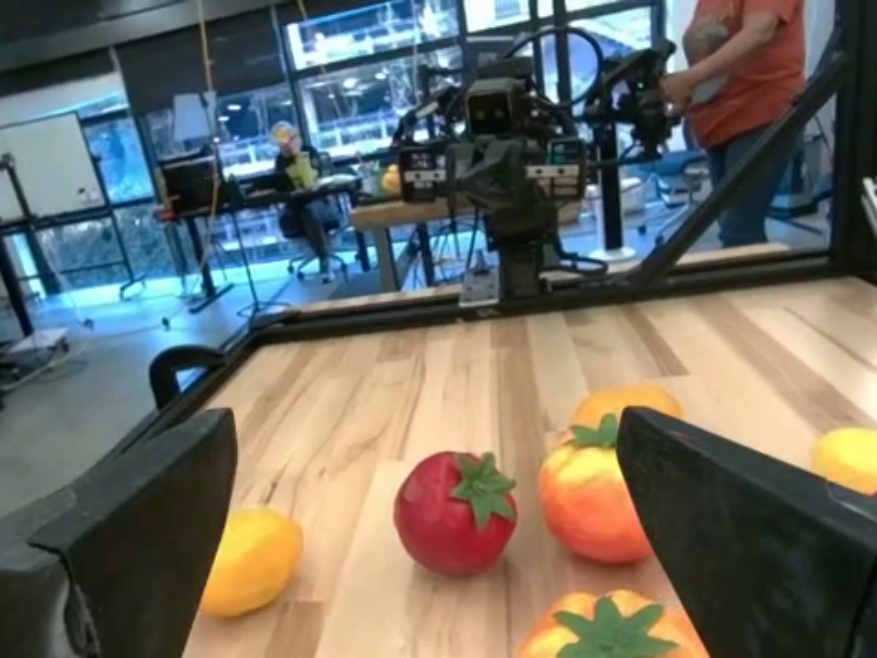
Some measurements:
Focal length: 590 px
1. From the red fruit near (454,514), is the gripper toward the right or left edge of the image?
left
2. Would the gripper's fingertips need to travel 12 inches or less in a straight line to reach the green leafy cap near (483,487)?
Yes
3. Which vertical image direction gets the gripper out of the way of the red fruit near (454,514)?
up
